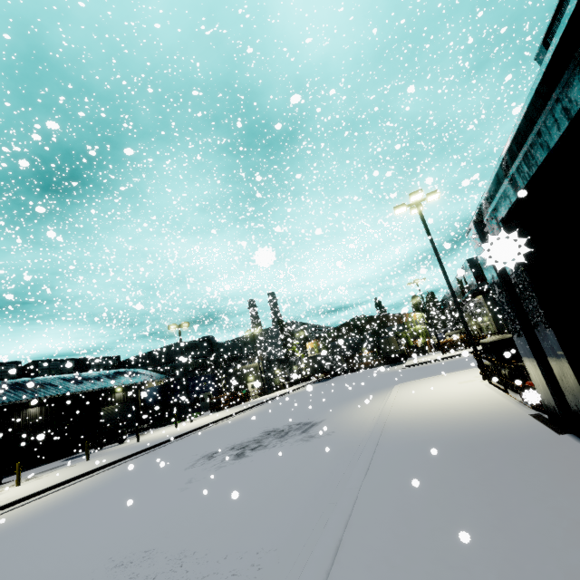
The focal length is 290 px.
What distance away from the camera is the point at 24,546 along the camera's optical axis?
7691 millimetres

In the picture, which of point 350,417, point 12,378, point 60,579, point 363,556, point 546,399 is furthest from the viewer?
point 12,378

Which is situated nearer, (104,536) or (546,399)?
(546,399)

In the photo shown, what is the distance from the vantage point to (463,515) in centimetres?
404

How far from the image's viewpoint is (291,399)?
30.3 meters

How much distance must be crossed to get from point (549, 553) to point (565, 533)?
430mm

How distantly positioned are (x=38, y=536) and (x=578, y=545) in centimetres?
1213

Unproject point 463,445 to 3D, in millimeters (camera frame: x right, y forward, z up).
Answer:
(3883, 6488, -3477)

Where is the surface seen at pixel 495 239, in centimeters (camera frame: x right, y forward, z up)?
(86, 122, 21)

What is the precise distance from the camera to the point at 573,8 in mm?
2537

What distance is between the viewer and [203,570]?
4.73 m

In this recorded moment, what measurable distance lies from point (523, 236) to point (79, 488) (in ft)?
61.2

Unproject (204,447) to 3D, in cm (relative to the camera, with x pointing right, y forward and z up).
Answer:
(-457, 1548, -840)

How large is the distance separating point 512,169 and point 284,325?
60760mm

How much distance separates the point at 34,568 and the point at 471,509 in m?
8.89

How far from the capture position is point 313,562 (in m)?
3.80

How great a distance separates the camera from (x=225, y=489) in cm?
825

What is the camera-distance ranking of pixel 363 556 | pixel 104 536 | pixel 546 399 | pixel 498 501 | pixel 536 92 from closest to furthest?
pixel 536 92
pixel 363 556
pixel 498 501
pixel 546 399
pixel 104 536

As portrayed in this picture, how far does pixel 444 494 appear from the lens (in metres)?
4.69

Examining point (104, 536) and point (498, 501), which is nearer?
point (498, 501)

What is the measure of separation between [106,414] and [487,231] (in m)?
44.1

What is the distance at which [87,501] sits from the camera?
1056 centimetres
